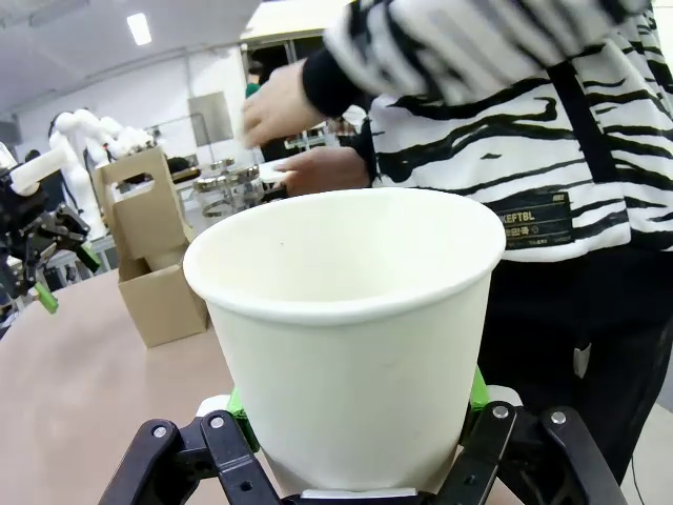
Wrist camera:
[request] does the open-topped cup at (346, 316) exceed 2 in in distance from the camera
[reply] yes
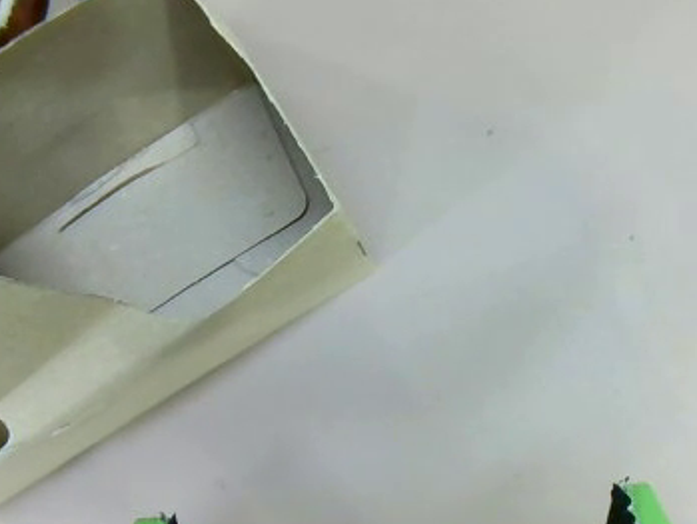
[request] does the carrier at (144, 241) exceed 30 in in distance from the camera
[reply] no
